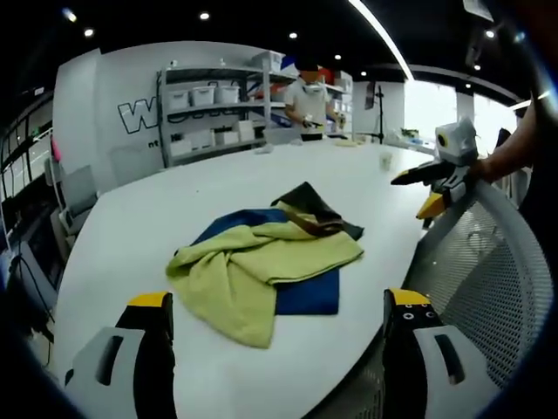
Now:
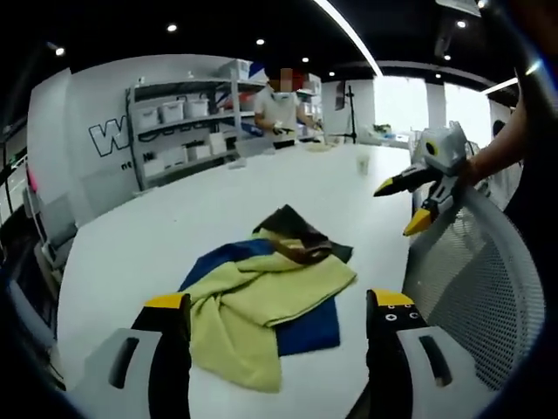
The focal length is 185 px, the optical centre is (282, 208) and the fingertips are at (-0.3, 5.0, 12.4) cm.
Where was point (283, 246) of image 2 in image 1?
[298, 217]
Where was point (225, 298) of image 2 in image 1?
[234, 256]
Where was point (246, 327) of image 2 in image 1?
[249, 283]
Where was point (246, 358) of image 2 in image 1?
[242, 311]
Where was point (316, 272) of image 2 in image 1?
[326, 244]
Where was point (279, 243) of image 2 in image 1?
[294, 215]
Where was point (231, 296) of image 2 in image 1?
[241, 254]
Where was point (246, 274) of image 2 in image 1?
[258, 238]
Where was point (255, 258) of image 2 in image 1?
[269, 224]
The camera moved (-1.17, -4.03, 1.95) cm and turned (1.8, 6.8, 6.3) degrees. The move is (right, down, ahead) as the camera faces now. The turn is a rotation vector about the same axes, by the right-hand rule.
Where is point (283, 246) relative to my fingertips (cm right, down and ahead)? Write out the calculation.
In image 1: (298, 217)
Lens distortion: small
Without the rotation = (298, 217) rotated by (-1.8, -6.8, -6.3) degrees = (277, 222)
Shift in y = 222 - 246 = -24 px
Pixels from centre = 222 - 208 = 14 px
Depth = (focal length * move down - pixels from centre * move ahead) / shift = (185 * (-4.03) - 14 * 1.95) / (-24) = (-745.55 - 27.3) / (-24) = -772.85 / (-24) = 32.2 cm
Right of the camera = (x - centre x) * depth / focal length = (283 - 282) * 32.2 / 185 = 0.2 cm
Down from the camera = (y - centre y) * depth / focal length = (246 - 208) * 32.2 / 185 = 6.6 cm
Offset = (right, down, depth) - fingertips = (0.2, 6.6, 32.2) - (-0.3, 5.0, 12.4) = (0.5, 1.6, 19.8) cm
If I closed now, would that point be between the fingertips? no
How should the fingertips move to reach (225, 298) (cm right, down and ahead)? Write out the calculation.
In image 1: (234, 256)
Lens distortion: too large to triangulate
Depth by eye: about 23.5 cm
Right of the camera: about -8.2 cm
Down from the camera: about 13.0 cm
Offset = (right, down, depth) - fingertips = (-8.2, 13.0, 23.5) - (-0.3, 5.0, 12.4) = (-7.9, 8.0, 11.1) cm
If I closed now, would that point be between the fingertips? no
